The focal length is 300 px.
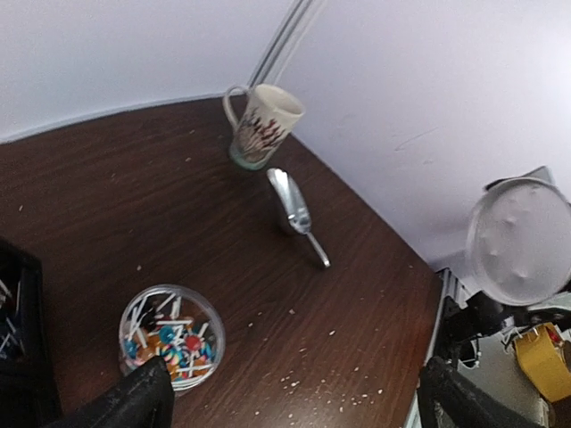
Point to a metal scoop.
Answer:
[292, 207]

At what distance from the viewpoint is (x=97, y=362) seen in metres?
0.231

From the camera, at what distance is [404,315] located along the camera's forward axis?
1.693ft

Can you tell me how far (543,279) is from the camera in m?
0.135

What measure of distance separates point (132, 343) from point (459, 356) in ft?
1.942

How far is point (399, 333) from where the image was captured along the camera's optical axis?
478 millimetres

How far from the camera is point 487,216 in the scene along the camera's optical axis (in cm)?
18.0

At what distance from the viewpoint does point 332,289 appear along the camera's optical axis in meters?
0.465

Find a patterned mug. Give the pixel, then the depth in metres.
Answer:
(260, 124), 0.473 metres

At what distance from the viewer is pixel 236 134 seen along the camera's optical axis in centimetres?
51.4

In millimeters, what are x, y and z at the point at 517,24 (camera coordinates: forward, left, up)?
(415, -473, 420)

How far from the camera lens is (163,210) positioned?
15.41 inches

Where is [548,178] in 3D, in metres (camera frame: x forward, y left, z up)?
(0.185, -0.211, 0.037)

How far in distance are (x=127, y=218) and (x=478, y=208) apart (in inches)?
15.14

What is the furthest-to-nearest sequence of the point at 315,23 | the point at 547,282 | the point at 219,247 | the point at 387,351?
the point at 315,23
the point at 387,351
the point at 219,247
the point at 547,282

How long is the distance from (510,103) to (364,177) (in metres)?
0.412

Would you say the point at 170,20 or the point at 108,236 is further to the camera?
the point at 170,20

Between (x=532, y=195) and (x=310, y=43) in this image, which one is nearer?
(x=532, y=195)

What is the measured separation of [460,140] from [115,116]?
0.714 m
